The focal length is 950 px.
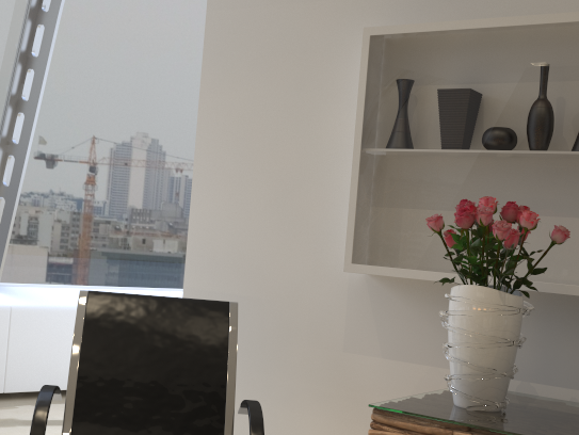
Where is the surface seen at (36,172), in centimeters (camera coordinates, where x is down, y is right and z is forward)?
(-32, -177, 649)

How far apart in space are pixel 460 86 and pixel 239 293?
51.2 inches

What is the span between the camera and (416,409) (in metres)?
2.80

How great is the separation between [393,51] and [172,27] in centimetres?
363

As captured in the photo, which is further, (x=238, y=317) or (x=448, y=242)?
(x=238, y=317)

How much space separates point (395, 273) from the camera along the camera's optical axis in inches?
137

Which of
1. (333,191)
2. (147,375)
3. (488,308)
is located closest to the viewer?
(488,308)

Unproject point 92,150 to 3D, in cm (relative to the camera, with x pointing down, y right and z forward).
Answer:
(-48, -142, 674)

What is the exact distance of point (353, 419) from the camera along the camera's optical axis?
12.2ft

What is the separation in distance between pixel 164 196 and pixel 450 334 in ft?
15.2

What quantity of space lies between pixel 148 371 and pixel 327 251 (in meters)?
0.87

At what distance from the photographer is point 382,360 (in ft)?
12.0

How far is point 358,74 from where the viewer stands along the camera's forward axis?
379cm

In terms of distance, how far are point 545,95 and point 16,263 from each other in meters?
4.46

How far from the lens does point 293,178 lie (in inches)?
155

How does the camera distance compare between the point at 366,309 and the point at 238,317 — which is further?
the point at 238,317

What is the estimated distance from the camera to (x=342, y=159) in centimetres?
381

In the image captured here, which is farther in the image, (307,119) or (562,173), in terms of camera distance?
(307,119)

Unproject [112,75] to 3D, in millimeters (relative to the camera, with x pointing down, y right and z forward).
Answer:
(-1013, -1258, 6651)

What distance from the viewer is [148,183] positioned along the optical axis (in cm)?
717

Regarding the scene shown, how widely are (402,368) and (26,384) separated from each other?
11.2 ft

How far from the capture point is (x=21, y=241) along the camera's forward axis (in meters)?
6.59

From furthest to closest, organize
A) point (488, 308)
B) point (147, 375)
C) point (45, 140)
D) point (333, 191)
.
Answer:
point (45, 140), point (333, 191), point (147, 375), point (488, 308)
